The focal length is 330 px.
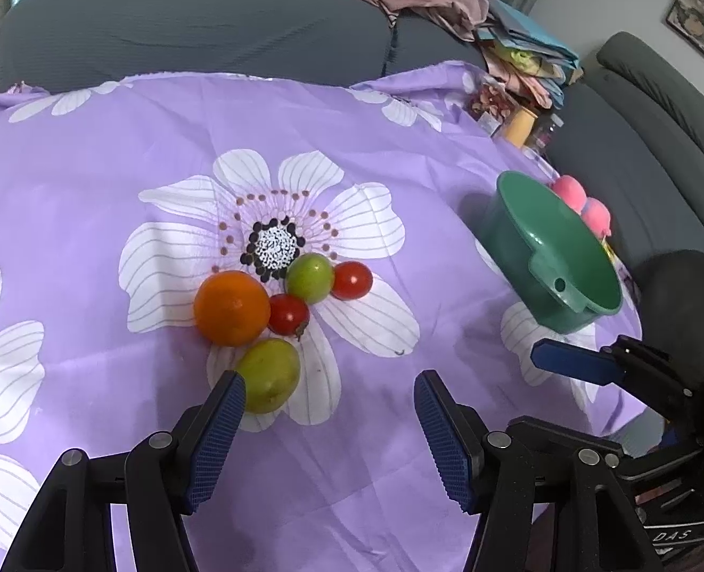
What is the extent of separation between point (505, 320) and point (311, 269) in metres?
0.17

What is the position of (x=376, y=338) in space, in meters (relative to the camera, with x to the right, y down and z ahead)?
(0.018, 0.038, 0.236)

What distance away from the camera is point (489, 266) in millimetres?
287

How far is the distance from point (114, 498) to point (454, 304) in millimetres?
261

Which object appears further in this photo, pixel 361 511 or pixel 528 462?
pixel 361 511

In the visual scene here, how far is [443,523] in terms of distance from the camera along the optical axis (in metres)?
0.14

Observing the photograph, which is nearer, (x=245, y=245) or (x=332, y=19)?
(x=245, y=245)

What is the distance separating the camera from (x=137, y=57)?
341 mm

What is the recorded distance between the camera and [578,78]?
0.77m

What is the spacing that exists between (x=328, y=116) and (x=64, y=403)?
437 millimetres

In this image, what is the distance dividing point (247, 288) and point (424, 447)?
0.14 metres

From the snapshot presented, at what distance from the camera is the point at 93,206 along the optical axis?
19.9cm

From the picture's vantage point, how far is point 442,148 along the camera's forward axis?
1.502 feet

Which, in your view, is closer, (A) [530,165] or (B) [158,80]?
(B) [158,80]

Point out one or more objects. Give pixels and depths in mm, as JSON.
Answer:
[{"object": "counter", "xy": [68, 180], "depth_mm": 201}, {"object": "grey sofa", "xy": [196, 26], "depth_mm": 359}]

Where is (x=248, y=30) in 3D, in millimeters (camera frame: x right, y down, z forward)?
(-164, -427, 405)

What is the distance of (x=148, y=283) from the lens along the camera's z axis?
16.5 centimetres

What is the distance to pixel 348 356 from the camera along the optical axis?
21.9 cm
